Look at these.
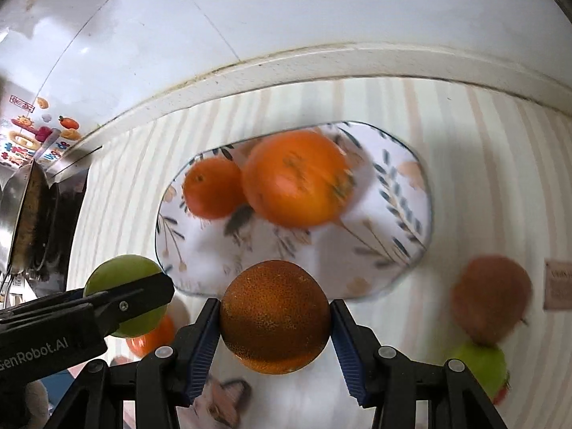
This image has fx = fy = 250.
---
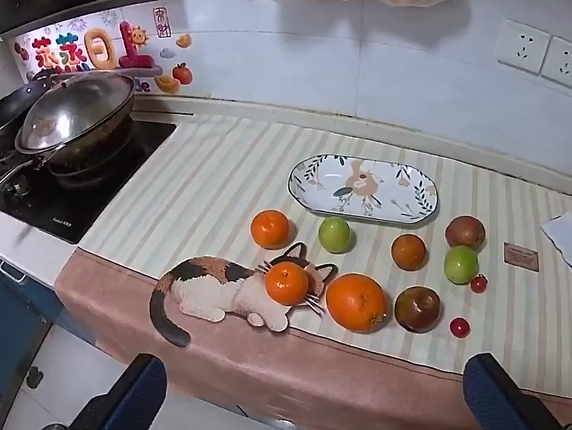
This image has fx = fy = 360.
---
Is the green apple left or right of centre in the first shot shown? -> left
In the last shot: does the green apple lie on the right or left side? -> right
